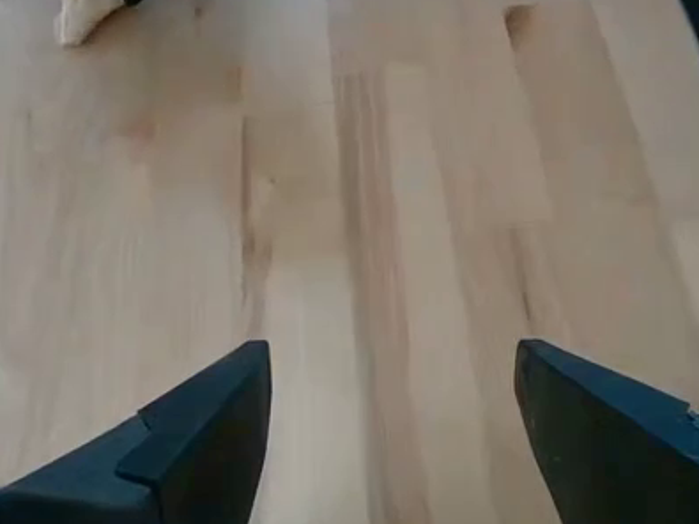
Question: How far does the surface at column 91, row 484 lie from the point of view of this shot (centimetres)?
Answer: 5.7 cm

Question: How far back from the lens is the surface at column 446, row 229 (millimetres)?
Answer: 257 mm

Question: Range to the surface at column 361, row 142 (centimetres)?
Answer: 28.1 cm

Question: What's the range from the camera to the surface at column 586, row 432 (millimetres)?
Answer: 80 mm

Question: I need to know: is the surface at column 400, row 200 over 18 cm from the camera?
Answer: Yes

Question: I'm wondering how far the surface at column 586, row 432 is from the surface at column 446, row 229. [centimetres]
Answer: 18.1 cm

